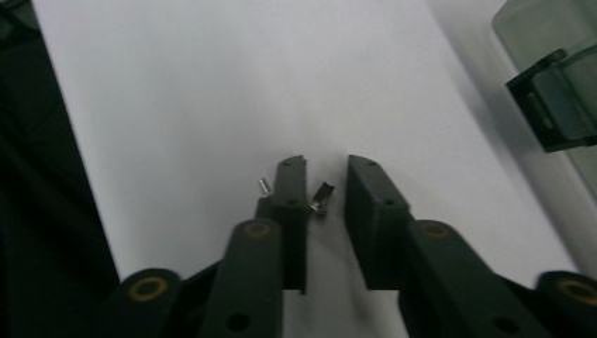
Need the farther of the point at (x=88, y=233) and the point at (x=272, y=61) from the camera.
point at (x=88, y=233)

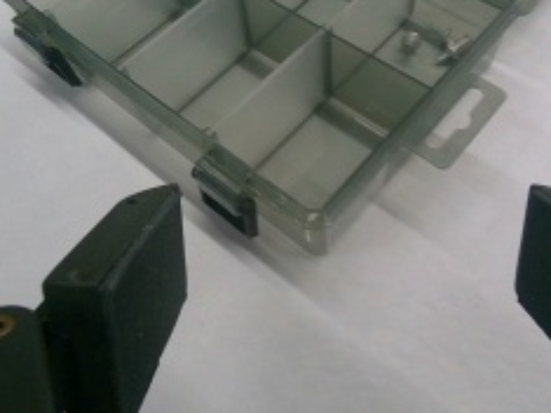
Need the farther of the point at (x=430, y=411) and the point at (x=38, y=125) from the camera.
point at (x=38, y=125)

